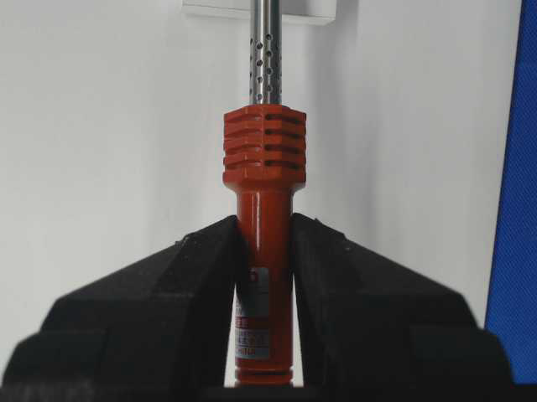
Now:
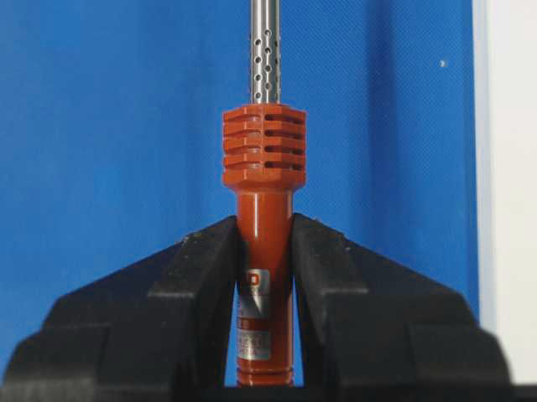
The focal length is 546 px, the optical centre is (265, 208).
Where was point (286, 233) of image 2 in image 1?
moved
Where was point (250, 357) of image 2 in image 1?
moved
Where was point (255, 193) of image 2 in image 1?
moved
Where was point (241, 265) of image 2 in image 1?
moved
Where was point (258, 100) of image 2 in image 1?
moved
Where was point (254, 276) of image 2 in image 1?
moved
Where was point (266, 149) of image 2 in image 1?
moved
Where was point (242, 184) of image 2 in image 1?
moved
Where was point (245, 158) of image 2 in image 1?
moved
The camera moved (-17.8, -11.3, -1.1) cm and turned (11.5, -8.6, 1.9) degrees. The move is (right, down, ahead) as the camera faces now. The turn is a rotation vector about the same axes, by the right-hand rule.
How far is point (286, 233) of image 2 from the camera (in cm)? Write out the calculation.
In image 1: it moved, so can't triangulate
Depth by eye ≈ 15.4 cm
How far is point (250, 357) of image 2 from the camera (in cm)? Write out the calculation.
In image 1: it moved, so can't triangulate
Depth by eye ≈ 14.8 cm
